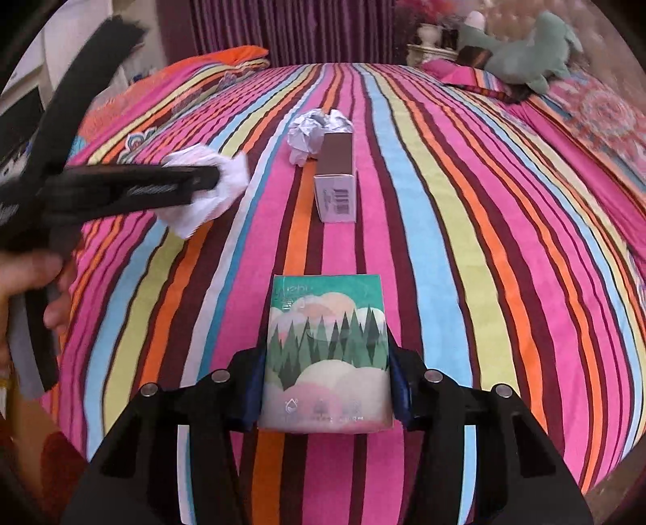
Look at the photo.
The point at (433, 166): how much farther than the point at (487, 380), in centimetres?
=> Roughly 15 cm
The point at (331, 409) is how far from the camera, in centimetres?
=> Roughly 8 cm
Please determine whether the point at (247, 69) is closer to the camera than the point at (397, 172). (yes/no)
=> No
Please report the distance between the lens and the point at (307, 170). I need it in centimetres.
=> Roughly 27 cm
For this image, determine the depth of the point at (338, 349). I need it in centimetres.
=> Roughly 9 cm
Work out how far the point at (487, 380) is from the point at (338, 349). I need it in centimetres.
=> Roughly 11 cm
